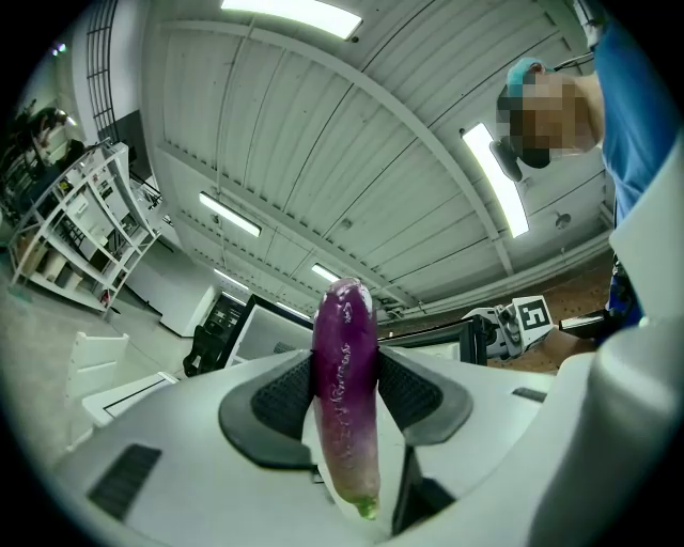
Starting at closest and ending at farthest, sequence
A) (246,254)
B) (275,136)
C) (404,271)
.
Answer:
(275,136), (404,271), (246,254)

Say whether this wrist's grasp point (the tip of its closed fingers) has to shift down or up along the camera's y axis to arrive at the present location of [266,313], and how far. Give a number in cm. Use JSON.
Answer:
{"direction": "down", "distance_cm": 6.9}

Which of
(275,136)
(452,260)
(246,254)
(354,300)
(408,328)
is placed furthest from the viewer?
(246,254)

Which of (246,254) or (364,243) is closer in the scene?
(364,243)

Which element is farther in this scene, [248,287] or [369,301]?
[248,287]

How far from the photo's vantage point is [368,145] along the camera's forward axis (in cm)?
133.3

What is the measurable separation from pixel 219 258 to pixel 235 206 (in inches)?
101.98

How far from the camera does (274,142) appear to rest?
1.456 metres

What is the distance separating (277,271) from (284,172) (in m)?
2.631

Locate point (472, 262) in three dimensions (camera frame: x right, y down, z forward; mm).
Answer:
(1980, -147, 2094)

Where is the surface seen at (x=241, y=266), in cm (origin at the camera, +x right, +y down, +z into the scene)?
(-289.9, -14.9, 409.8)

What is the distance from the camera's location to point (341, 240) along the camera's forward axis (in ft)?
8.234

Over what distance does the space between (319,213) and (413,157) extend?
1366 mm

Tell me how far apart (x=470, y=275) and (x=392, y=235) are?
1.565m

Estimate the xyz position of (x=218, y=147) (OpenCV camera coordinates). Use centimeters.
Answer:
(-169.9, -168.4, 152.7)

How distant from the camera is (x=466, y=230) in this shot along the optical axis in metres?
1.736

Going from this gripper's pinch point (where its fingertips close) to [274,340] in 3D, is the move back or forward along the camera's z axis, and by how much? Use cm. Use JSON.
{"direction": "forward", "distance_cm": 47.5}

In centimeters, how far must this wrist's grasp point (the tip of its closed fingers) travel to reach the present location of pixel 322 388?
3.7

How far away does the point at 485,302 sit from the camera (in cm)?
218.0

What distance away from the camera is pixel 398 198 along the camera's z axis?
5.601 feet

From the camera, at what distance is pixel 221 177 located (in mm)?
1886

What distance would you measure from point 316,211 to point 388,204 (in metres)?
0.972

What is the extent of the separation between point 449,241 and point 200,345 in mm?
3682

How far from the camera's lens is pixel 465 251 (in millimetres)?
1984

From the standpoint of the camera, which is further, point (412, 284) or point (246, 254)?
point (246, 254)

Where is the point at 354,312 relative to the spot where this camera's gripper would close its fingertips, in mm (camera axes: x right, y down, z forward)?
(-2, -28, -11)

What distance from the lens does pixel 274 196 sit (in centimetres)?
208.8
